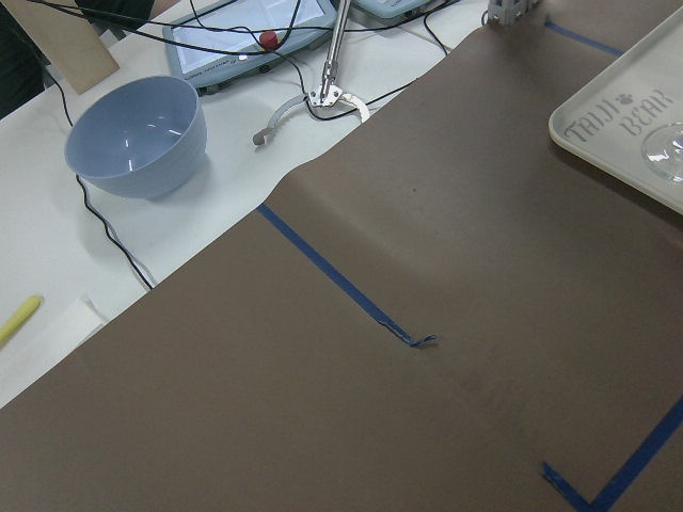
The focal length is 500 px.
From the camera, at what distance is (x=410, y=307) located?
43.1 cm

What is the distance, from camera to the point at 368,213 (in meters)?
0.495

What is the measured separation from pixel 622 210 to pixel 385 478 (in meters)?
0.304

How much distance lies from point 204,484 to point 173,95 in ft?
1.771

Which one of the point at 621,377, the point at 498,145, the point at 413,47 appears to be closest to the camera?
the point at 621,377

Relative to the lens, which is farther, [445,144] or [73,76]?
[73,76]

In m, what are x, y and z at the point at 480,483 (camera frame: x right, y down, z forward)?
(0.097, 0.157, 0.347)

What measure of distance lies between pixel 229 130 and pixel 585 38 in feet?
1.626

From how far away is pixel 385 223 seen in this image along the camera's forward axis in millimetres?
484

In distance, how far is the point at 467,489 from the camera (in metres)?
0.347

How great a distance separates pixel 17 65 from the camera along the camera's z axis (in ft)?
3.417

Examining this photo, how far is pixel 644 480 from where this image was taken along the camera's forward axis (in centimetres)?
32.6

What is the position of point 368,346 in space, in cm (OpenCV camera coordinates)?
(2.3, 7.4, 42.0)

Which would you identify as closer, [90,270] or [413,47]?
[90,270]

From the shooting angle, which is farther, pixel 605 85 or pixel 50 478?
pixel 605 85

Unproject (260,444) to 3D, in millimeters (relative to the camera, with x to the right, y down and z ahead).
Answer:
(-65, 148, 396)

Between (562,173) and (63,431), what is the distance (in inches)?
20.27

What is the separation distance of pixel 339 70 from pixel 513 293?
514 millimetres

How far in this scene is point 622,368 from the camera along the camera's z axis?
1.203 ft

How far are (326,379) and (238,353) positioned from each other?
0.086 meters

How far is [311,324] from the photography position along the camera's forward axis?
44.4 cm

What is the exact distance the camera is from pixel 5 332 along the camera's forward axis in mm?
643

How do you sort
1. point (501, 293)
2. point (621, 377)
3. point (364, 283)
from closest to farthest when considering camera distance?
point (621, 377) → point (501, 293) → point (364, 283)
